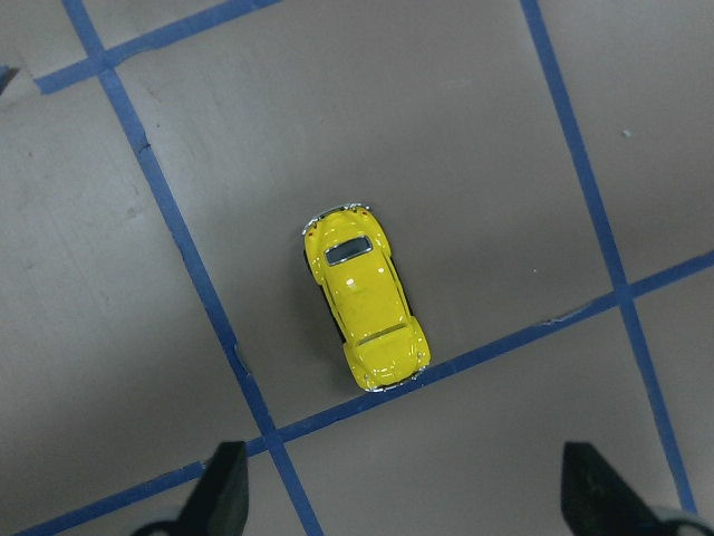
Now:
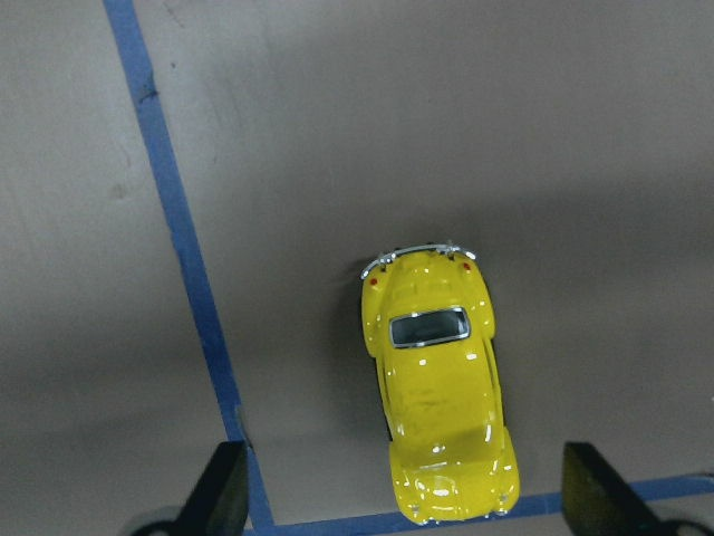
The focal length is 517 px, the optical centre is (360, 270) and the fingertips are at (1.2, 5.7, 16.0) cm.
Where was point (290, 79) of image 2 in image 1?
[234, 122]
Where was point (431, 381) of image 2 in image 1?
[355, 279]
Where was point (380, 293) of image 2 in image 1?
[316, 240]
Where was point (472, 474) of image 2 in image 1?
[396, 341]
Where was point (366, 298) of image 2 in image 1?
[308, 246]
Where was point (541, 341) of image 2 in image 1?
[422, 256]
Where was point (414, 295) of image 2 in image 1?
[335, 234]
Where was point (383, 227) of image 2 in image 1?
[309, 202]
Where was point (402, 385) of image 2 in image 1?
[339, 286]
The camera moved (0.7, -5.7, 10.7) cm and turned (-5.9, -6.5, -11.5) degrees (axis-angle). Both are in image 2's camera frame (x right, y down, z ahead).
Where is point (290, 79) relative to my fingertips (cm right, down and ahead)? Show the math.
Same point in image 1: (234, 122)
Lens distortion: small
With the camera's turn undone = (234, 122) rotated by (5.9, 6.5, 11.5) degrees = (329, 49)
Disparity in x = 329 − 290 = 39 px
Pixels from centre = 329 − 360 = -31 px
Depth = (focal length × move right − pixels from centre × move ahead) / disparity = (517 × 0.7 − (-31) × 10.7) / 39 = (361.9 − (-331.7)) / 39 = 693.6 / 39 = 17.8 cm
Right of the camera = (x − centre x) × depth / focal length = (290 − 360) × 17.8 / 517 = -2.4 cm
Down from the camera = (y − centre y) × depth / focal length = (79 − 270) × 17.8 / 517 = -6.6 cm
From the fingertips = (right, down, depth) − fingertips = (-2.4, -6.6, 17.8) − (1.2, 5.7, 16.0) = (-3.6, -12.3, 1.8) cm
Between the fingers? no
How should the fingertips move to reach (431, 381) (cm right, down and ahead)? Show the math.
Same point in image 1: (355, 279)
Lens distortion: small
With the camera's turn undone = (355, 279) rotated by (5.9, 6.5, 11.5) degrees = (417, 231)
Disparity in y = 231 − 381 = -150 px
Pixels from centre = 231 − 270 = -39 px
Depth = (focal length × move down − pixels from centre × move ahead) / disparity = (517 × (-5.7) − (-39) × 10.7) / (-150) = (-2946.9 − (-417.3)) / (-150) = -2529.6 / (-150) = 16.9 cm
Right of the camera = (x − centre x) × depth / focal length = (431 − 360) × 16.9 / 517 = 2.3 cm
Down from the camera = (y − centre y) × depth / focal length = (381 − 270) × 16.9 / 517 = 3.6 cm
From the fingertips = (right, down, depth) − fingertips = (2.3, 3.6, 16.9) − (1.2, 5.7, 16.0) = (1.1, -2.1, 0.9) cm
Between the fingers? no
